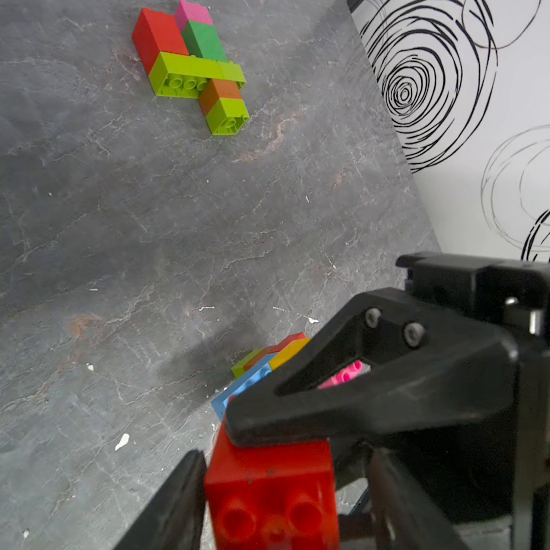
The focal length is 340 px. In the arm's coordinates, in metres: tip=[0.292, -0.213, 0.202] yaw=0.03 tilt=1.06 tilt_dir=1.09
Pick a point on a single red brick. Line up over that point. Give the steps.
Single red brick: at (272, 518)
Spot straight below the gripper: (289, 475)
Gap right in the picture ≈ -0.007 m
Gap up in the picture ≈ -0.009 m
Picture right, in the arm's axes = (cos(yaw), sin(yaw)) = (cos(0.03), sin(0.03)) = (1.000, 0.030)
Picture up, in the arm's axes = (-sin(yaw), cos(yaw)) = (-0.030, 1.000)
Move = gap right · picture right + gap up · picture up = -0.007 · (1.000, 0.030) + (-0.009) · (-0.030, 1.000) = (-0.007, -0.009) m
Goal = tip + move = (0.292, -0.213) + (-0.007, -0.009) = (0.285, -0.222) m
Distance to move = √((-0.007)² + (-0.009)²) = 0.011 m
Lined up before moving (within 0.02 m)? 0.011 < 0.02, so yes
